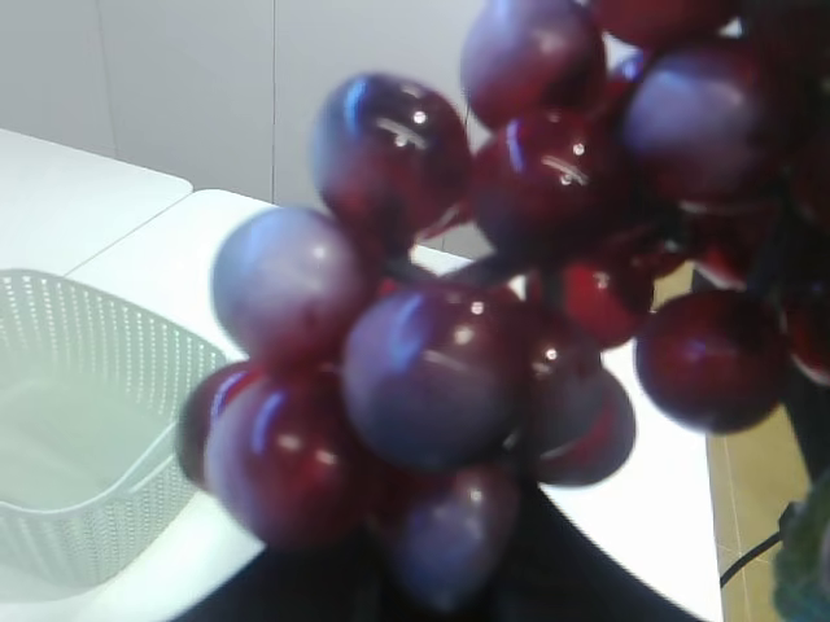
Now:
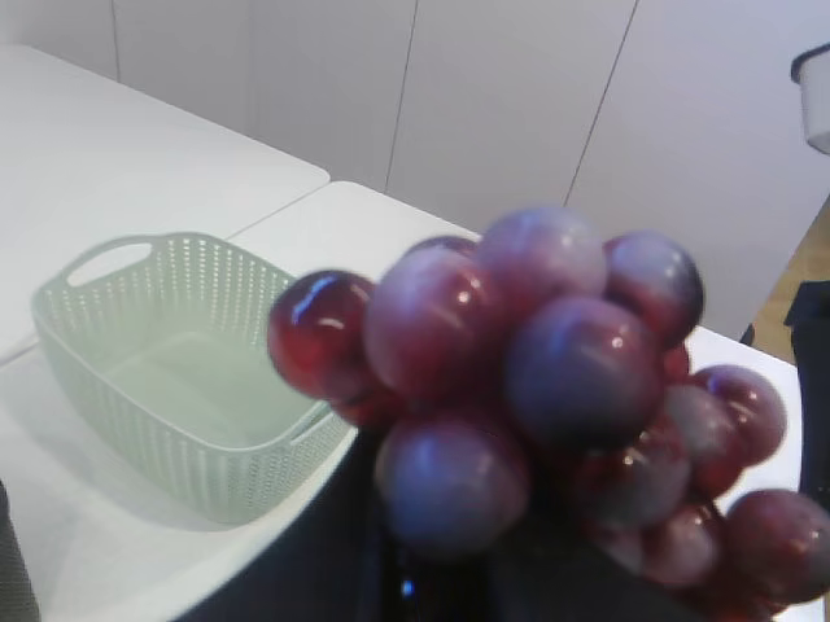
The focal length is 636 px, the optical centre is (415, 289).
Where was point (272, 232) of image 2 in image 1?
[127, 257]
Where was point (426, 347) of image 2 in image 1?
moved
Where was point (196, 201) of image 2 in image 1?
[38, 234]
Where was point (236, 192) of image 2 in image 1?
[85, 219]
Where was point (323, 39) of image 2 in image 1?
[182, 46]
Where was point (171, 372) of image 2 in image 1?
[10, 428]
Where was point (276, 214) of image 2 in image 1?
[132, 237]
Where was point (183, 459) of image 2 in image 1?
[5, 529]
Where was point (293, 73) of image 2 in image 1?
[156, 84]
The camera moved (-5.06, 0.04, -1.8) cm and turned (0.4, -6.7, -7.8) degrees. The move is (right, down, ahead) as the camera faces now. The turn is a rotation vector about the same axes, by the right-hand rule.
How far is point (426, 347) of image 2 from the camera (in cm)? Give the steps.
Match in image 1: it moved, so can't triangulate
Estimated depth: about 8.0 cm
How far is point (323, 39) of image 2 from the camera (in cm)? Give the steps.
Match in image 1: (182, 46)
Lens distortion: small
With the camera's turn undone = (182, 46) rotated by (-0.4, 6.7, 7.8) degrees = (297, 35)
Parallax in x = 297 - 323 = -26 px
Pixels from centre = 297 - 415 = -118 px
Depth = (focal length * move right - pixels from centre * move ahead) / parallax = (636 * (-5.06) - (-118) * (-1.8)) / (-26) = (-3218.16 - 212.4) / (-26) = -3430.56 / (-26) = 131.9 cm
